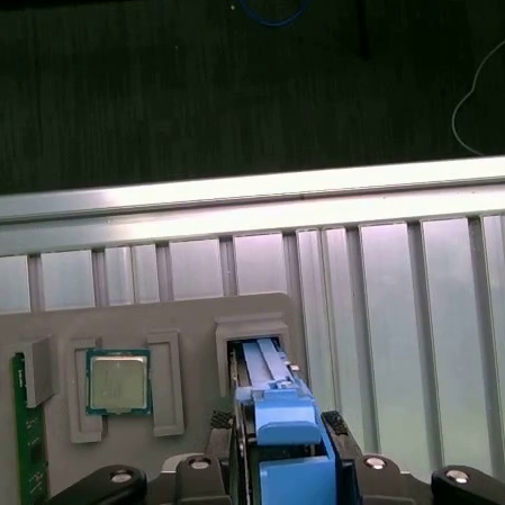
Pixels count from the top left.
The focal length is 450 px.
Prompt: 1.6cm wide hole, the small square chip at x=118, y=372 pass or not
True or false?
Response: False.

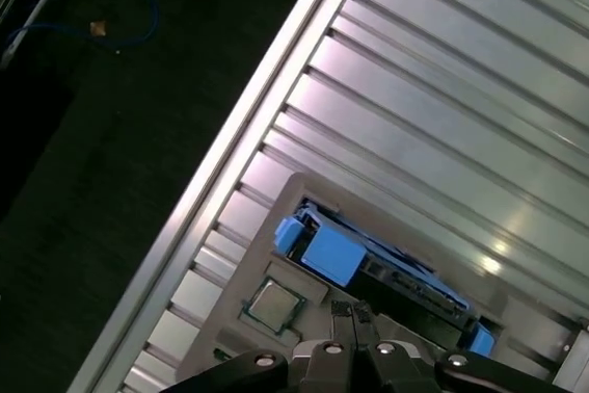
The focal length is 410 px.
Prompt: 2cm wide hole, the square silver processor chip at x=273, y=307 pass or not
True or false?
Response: False.

